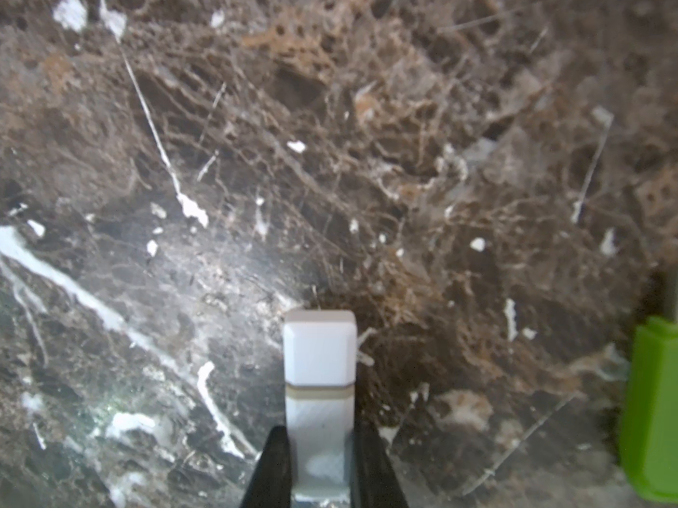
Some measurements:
Q: What's the actual width across the white usb drive? A rough figure will do.
A: 2 cm
Q: Give the true size of the white usb drive along its longest axis. A rough figure will do.
A: 5 cm
Q: Find the depth of the white usb drive. A rough figure will do.
A: 8 cm
